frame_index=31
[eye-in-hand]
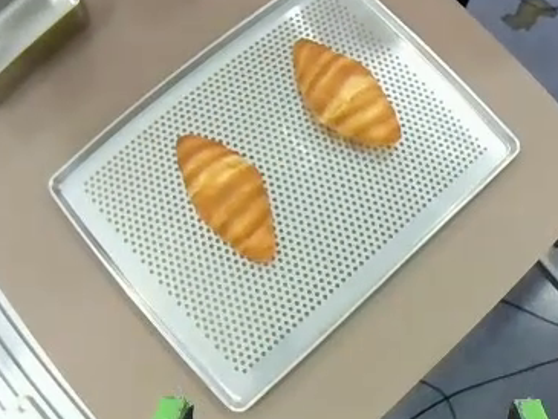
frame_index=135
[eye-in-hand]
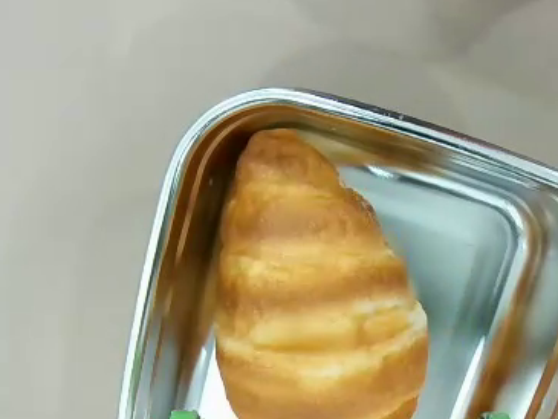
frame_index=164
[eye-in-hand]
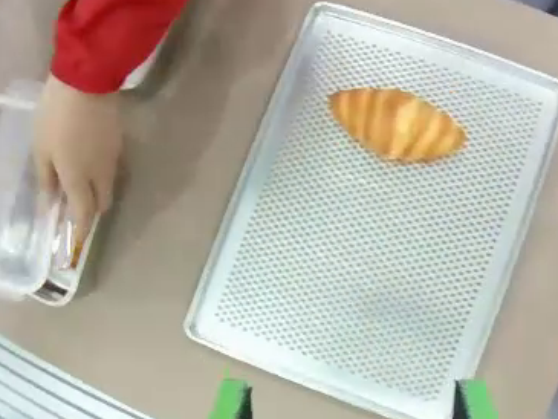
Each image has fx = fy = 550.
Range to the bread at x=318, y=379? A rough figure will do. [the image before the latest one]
About 0.16 m
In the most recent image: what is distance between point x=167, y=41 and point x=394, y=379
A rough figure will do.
About 0.48 m
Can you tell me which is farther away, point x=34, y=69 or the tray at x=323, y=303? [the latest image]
Point x=34, y=69
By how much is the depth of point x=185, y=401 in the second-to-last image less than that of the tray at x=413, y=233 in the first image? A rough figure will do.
0.34 m
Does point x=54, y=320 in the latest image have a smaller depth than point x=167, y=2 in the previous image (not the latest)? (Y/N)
N
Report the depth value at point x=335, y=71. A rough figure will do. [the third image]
About 0.61 m
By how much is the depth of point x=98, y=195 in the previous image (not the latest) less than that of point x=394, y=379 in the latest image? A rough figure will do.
0.35 m
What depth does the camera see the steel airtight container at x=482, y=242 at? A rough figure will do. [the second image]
About 0.19 m
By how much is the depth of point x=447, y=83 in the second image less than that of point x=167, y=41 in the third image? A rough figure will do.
0.48 m
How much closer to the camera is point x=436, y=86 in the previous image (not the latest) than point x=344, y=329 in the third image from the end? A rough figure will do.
0.34 m
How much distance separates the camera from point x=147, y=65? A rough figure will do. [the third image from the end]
About 0.59 m
